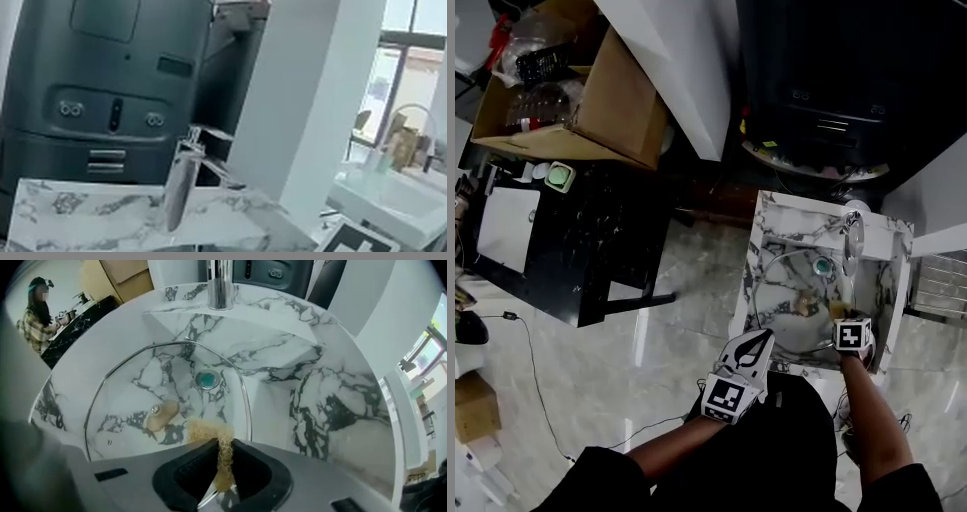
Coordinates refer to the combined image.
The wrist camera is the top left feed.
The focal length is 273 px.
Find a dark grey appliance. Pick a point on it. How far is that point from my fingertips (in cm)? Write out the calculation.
Where the fingertips would meet: pixel (213, 237), depth ≈ 11.0 cm
Dark grey appliance: pixel (115, 71), depth ≈ 66.9 cm
Forward = object depth - fingertip depth = 66.9 - 11.0 = 55.9 cm
Right of the fingertips ≈ -21.0 cm
Down from the fingertips ≈ -15.5 cm
Total distance = √(forward² + right² + down²) = √(55.9² + (-21.0)² + (-15.5)²) = 61.7 cm
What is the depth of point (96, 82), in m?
0.653
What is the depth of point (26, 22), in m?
0.589
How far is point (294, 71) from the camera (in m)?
0.643
